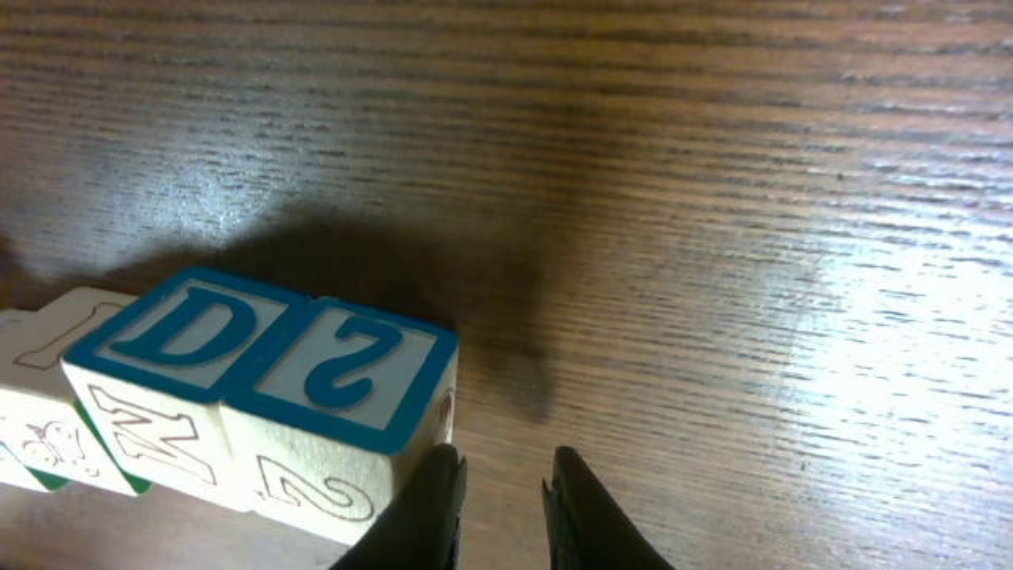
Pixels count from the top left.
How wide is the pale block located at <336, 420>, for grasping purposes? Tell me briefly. Looks like 3.0 cm.
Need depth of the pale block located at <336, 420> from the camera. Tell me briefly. I'd estimate 7.7 cm.
